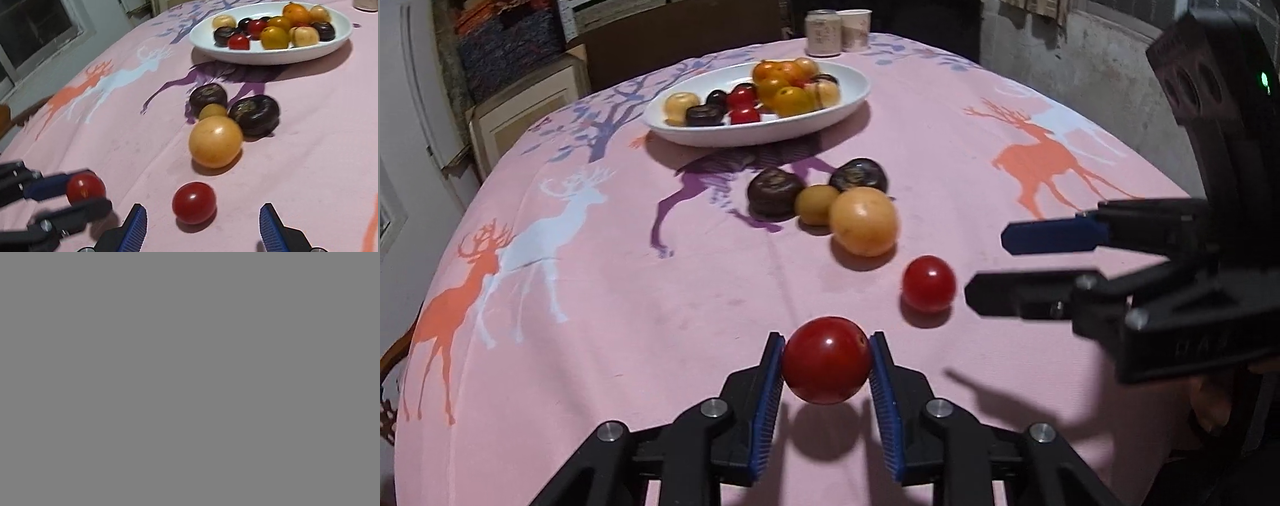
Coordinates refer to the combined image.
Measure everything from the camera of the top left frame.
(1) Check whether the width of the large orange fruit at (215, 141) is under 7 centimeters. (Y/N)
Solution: Y.
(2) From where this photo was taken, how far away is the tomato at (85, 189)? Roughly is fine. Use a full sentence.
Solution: The camera is separated from the tomato at (85, 189) by 14 centimeters.
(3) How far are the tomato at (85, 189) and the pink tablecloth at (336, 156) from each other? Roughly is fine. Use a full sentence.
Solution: The vector from the tomato at (85, 189) to the pink tablecloth at (336, 156) has a length of 19 centimeters.
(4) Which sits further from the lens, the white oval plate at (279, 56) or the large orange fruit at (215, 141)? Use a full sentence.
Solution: Of the large orange fruit at (215, 141) and the white oval plate at (279, 56), the more remote from the camera is the white oval plate.
